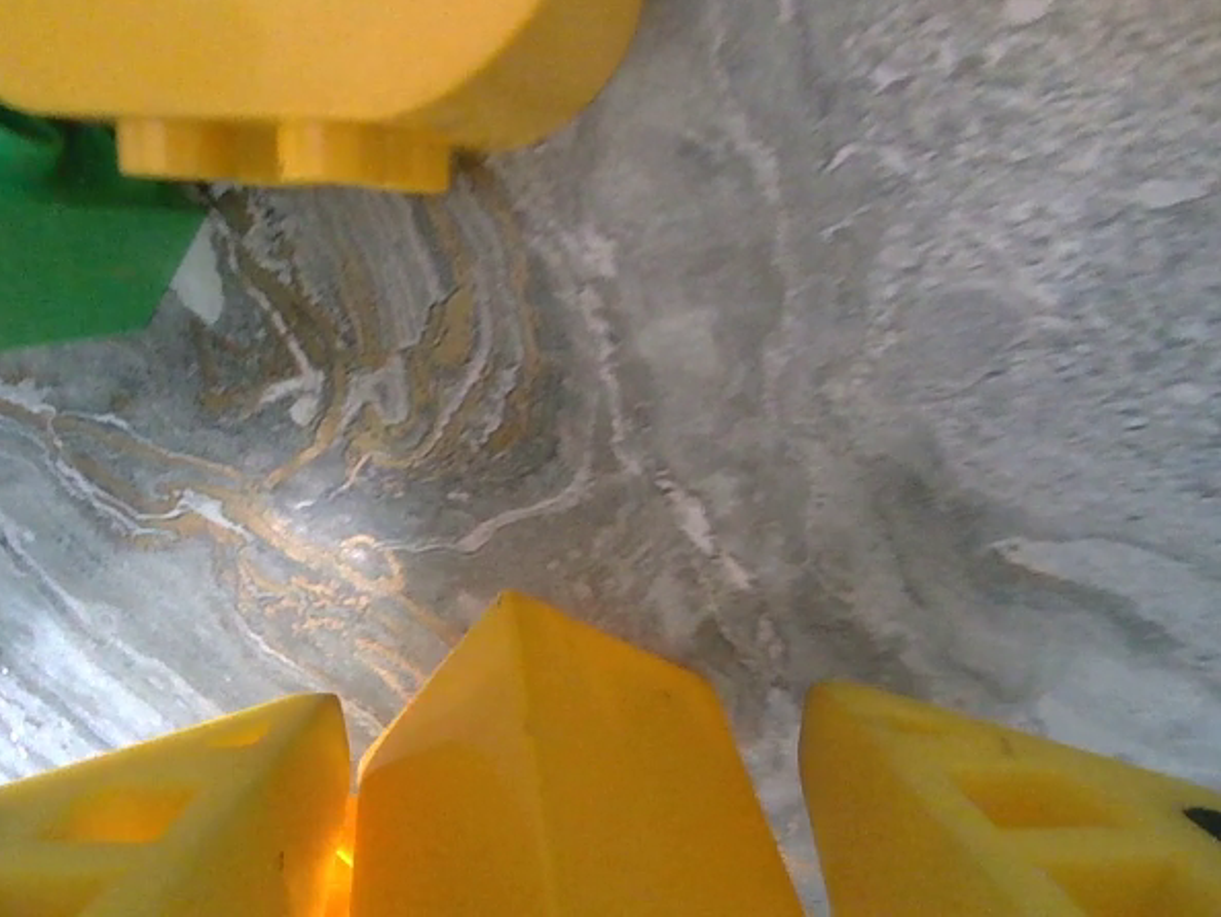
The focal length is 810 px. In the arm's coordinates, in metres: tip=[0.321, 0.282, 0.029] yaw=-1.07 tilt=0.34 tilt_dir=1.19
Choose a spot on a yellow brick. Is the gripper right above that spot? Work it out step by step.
Yellow brick: pixel (541, 804)
Where the gripper would land: (575, 728)
Gap right in the picture ≈ 0.003 m
Gap up in the picture ≈ 0.008 m (measured parallel to the ground, though from here the point appears below the landing spot)
Picture right, in the arm's axes = (cos(yaw), sin(yaw)) = (cos(-1.07), sin(-1.07)) = (0.480, -0.877)
Picture up, in the arm's axes = (-sin(yaw), cos(yaw)) = (0.877, 0.480)
Move = gap right × picture right + gap up × picture up = 0.003 × (0.480, -0.877) + 0.008 × (0.877, 0.480) = (0.008, 0.001) m
Target = tip + move = (0.321, 0.282) + (0.008, 0.001) = (0.329, 0.283) m
Length of the move = √(0.008² + 0.001²) = 0.008 m
Lined up (within 0.02 m)? 0.008 < 0.02, so yes
